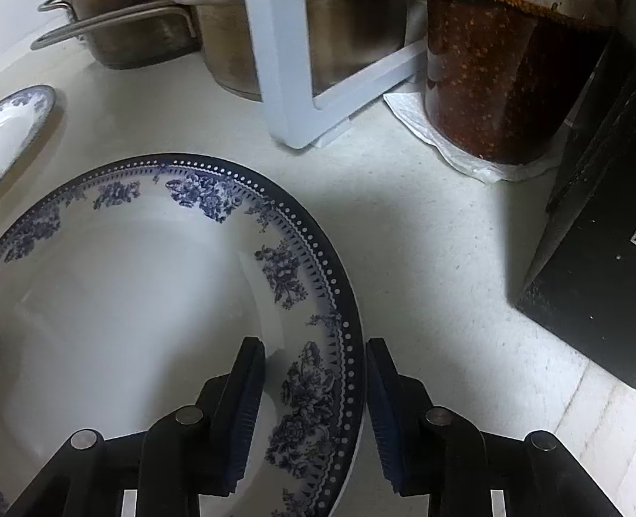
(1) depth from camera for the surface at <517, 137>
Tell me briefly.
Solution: About 161 mm.
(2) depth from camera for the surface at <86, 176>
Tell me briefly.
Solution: About 165 mm.
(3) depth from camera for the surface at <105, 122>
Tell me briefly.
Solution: About 223 mm.
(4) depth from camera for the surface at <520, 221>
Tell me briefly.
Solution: About 161 mm.
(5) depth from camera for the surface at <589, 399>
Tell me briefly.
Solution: About 112 mm.
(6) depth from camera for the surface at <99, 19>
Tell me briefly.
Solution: About 201 mm.
